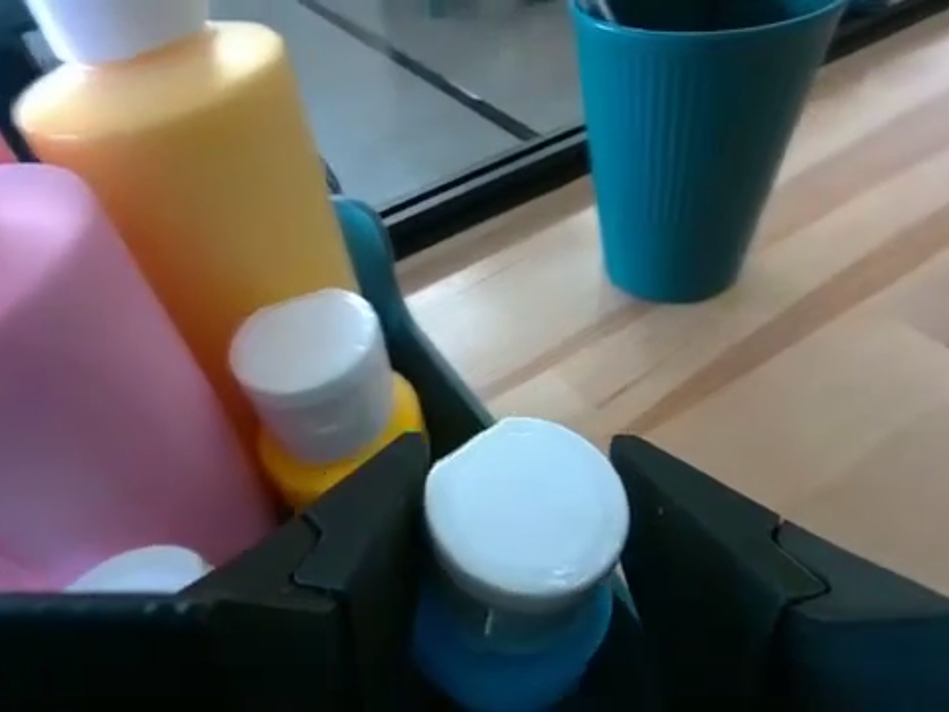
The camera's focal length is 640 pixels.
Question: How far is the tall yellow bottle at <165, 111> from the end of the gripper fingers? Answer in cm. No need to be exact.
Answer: 8 cm

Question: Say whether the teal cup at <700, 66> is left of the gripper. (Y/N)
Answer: N

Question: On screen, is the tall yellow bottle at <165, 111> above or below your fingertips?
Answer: Above

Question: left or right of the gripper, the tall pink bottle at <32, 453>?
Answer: Left

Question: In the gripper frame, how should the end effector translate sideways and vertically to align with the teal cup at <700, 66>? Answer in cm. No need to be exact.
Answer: Right: 6 cm, up: 7 cm

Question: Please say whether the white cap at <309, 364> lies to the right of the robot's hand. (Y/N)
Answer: N

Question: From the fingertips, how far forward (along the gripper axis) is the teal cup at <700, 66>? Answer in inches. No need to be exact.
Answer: 4 in

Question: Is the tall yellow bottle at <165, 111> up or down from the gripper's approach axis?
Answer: Up

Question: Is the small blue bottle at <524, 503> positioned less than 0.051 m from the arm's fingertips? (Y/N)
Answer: Y

